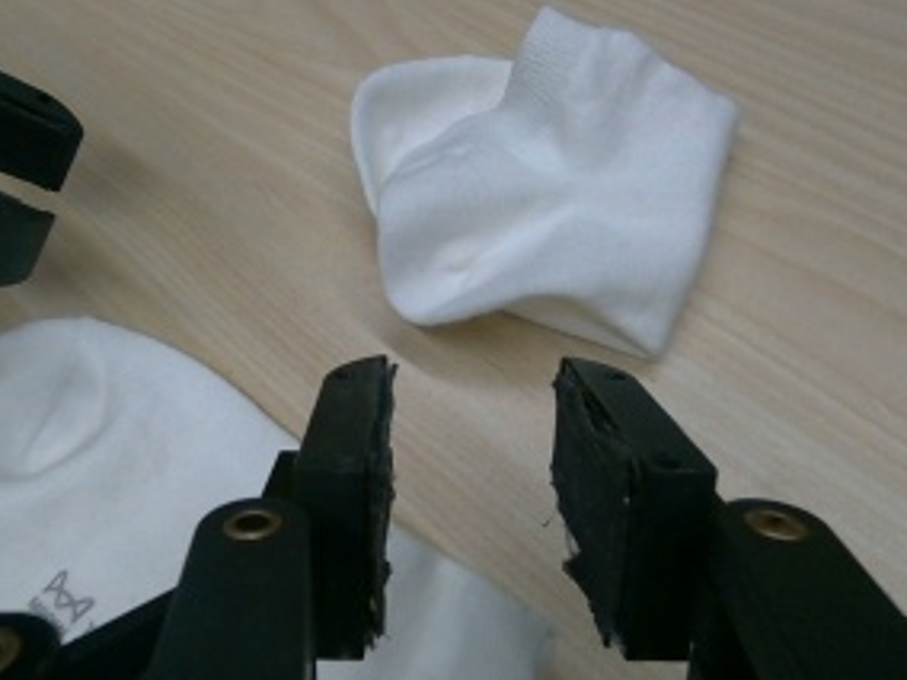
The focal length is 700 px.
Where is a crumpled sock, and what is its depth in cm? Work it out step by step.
Position in the image: (554, 186)
Opposite edges: (352, 146), (715, 201)
Span in the image = √((715 − 352)² + (201 − 146)²) = 367 px
True span ≈ 9.4 cm
Distance from the camera = focal length × true span ÷ span in the image = 700 × 9.4 ÷ 367 = 17.9 cm
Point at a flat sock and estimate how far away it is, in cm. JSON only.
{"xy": [75, 451], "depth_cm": 16.9}
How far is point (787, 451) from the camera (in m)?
0.155
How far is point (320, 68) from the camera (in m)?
0.229
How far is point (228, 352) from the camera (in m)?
0.181
